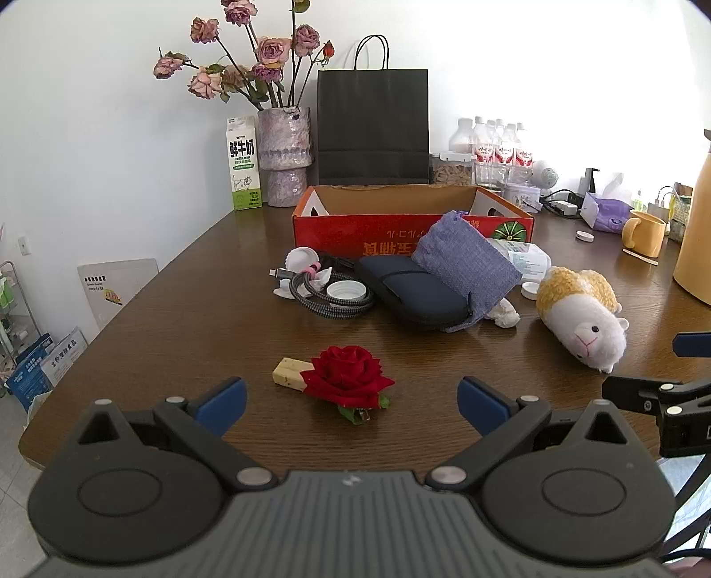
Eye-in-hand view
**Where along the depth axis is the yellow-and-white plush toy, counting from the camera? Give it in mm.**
246mm

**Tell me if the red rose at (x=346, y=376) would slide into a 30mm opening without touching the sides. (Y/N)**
N

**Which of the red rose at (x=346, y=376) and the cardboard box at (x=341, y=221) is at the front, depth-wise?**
The red rose

